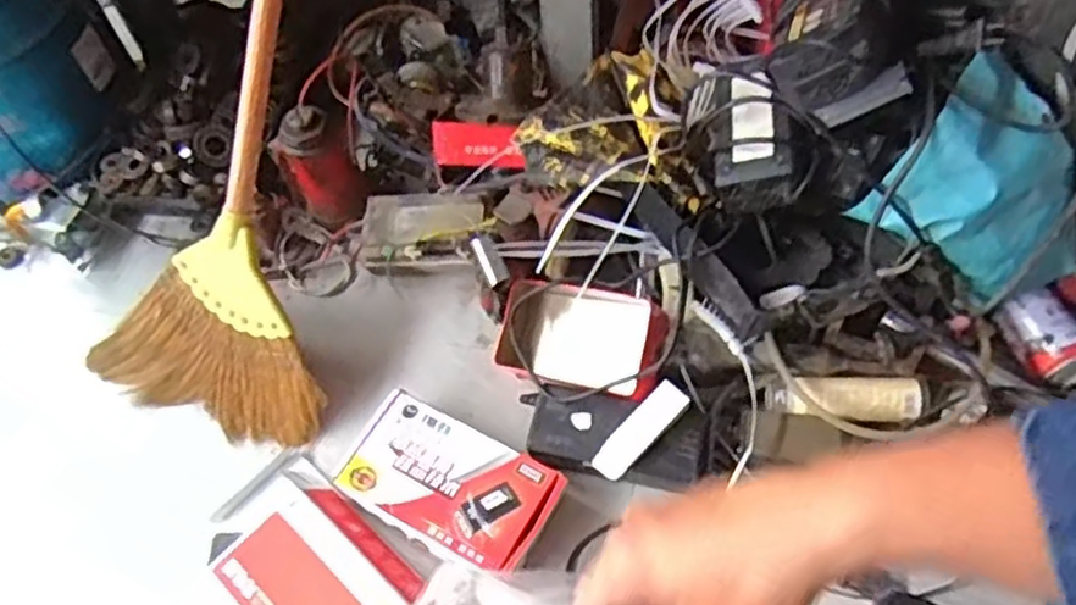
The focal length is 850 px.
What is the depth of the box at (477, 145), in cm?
98.5
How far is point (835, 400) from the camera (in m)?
0.842
